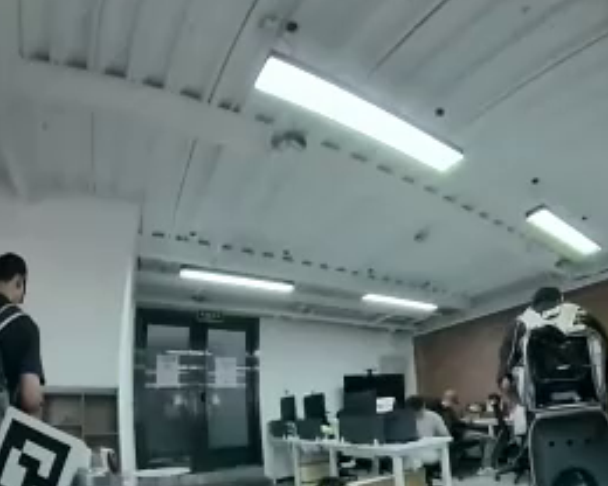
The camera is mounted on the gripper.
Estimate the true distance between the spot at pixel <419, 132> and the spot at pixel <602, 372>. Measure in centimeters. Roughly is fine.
I get 153 cm.
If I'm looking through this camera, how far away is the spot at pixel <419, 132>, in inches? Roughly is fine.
It's about 75 in away.
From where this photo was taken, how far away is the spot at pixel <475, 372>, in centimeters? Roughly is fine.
It's 466 cm away.
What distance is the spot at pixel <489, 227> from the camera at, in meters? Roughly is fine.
I'd say 3.26 m.
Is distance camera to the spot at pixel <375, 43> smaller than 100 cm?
no
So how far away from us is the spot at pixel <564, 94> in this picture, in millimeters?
Estimated at 1822 mm.
